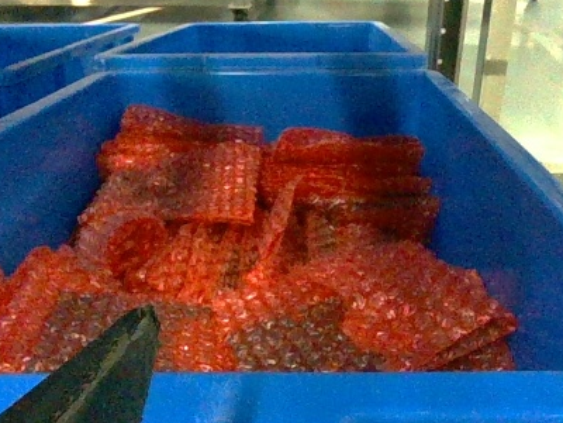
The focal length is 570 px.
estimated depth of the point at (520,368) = 291 mm
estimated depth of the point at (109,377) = 84 mm
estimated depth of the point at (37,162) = 436 mm
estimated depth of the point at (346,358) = 283 mm
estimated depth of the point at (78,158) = 498 mm
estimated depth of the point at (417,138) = 513 mm
